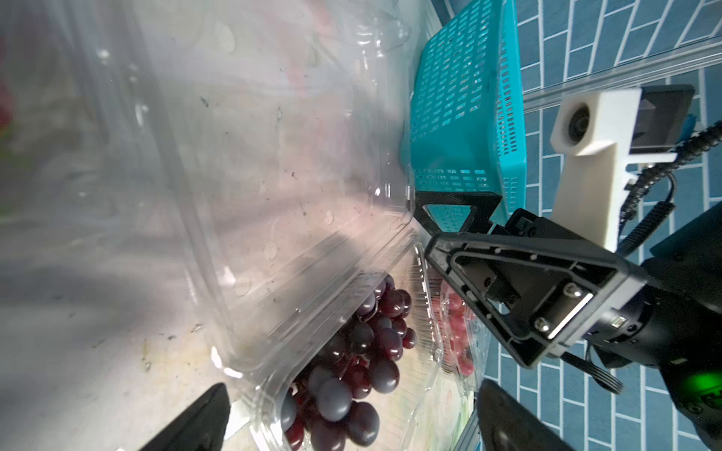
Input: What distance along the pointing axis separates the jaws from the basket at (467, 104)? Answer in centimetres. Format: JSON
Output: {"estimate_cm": 19.8}
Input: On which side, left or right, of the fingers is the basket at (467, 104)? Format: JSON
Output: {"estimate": "right"}
